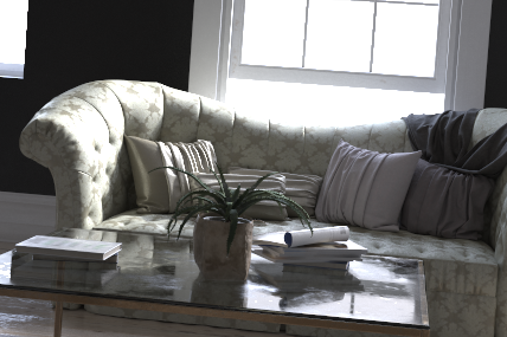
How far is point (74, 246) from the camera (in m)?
3.567
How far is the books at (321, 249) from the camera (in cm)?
382.6
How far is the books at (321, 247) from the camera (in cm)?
382.3
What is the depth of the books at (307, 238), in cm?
382.3
